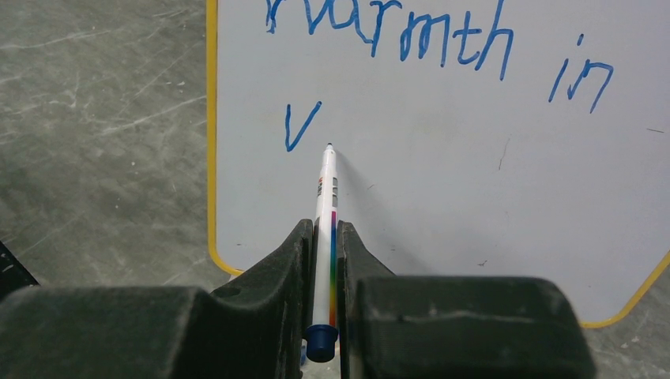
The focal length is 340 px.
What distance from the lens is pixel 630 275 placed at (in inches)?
10.41

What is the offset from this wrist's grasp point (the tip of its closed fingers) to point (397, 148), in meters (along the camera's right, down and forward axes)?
(0.042, -0.045, 0.073)

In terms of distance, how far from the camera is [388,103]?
208 millimetres

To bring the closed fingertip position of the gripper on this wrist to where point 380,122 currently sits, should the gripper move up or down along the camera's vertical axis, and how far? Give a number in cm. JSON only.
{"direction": "up", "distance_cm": 5.9}

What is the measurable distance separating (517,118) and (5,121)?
44.9 centimetres

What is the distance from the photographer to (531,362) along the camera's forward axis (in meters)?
0.030

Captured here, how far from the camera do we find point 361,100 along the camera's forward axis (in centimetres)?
20.8

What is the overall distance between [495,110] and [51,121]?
400mm

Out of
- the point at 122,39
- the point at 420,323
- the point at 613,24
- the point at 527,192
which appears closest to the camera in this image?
the point at 420,323

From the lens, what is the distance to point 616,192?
0.756ft

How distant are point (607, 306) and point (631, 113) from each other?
168mm

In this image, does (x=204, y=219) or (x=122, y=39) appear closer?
(x=204, y=219)

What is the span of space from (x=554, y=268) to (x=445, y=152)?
0.449 feet

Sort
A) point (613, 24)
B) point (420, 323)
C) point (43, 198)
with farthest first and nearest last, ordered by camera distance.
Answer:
point (43, 198)
point (613, 24)
point (420, 323)

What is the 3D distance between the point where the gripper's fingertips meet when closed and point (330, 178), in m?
0.034

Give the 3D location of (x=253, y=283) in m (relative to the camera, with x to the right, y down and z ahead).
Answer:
(-0.022, 0.023, 0.084)

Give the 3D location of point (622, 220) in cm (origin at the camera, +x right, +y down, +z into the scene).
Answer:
(20.0, 2.3, 24.1)

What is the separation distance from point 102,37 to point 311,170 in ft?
1.073

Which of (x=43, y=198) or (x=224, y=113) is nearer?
(x=224, y=113)

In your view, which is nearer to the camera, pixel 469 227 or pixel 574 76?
pixel 574 76

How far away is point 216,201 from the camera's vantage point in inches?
9.66

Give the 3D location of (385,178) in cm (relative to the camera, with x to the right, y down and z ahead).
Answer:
(3.0, -0.7, 23.2)

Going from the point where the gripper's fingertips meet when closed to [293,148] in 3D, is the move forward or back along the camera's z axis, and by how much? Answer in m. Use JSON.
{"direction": "forward", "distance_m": 0.075}

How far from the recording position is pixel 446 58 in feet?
0.642

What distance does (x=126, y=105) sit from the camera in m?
0.350

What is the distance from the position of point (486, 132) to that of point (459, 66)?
0.045 metres

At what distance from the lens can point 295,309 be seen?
0.090m
